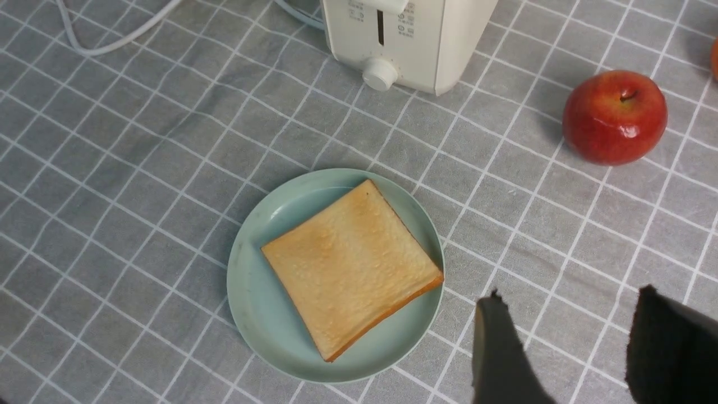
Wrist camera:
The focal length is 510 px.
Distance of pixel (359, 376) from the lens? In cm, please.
41.2 cm
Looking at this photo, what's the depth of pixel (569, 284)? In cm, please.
43.2 cm
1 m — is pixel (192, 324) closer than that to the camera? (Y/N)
Y
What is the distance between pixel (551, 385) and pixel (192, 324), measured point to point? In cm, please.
30.5 cm
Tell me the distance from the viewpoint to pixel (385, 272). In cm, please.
41.2 cm
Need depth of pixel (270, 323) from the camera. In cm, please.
43.9 cm
